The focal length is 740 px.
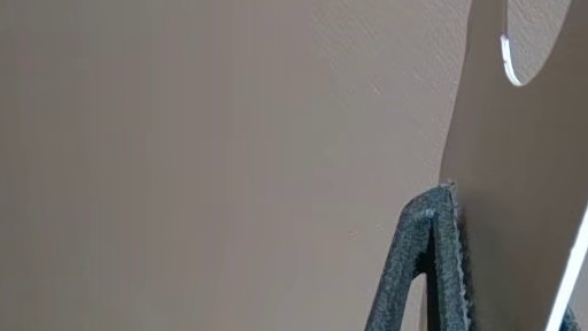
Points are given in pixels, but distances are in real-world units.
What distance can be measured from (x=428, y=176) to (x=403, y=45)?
0.141 feet

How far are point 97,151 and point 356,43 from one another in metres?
0.178

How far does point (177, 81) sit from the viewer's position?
0.297 meters

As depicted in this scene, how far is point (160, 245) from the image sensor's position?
374 millimetres

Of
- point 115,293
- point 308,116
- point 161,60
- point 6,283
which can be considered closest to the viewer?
point 308,116

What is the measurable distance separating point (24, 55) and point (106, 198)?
7.4 cm

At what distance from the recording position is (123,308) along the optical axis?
1.457 ft

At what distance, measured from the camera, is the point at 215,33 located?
26.9 cm

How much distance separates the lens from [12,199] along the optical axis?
1.511 feet

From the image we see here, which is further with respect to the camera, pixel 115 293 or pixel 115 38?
pixel 115 293

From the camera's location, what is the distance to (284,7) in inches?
9.51

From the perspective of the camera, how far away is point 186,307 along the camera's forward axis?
0.391 m

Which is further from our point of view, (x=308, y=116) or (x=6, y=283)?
(x=6, y=283)

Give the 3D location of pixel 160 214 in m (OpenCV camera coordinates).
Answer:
(-0.061, 0.024, 0.358)

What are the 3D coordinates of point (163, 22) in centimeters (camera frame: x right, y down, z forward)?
(-4.6, -5.1, 28.4)

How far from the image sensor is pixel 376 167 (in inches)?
9.83

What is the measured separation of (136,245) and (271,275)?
0.315 feet

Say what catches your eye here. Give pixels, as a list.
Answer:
- sign (557, 123)
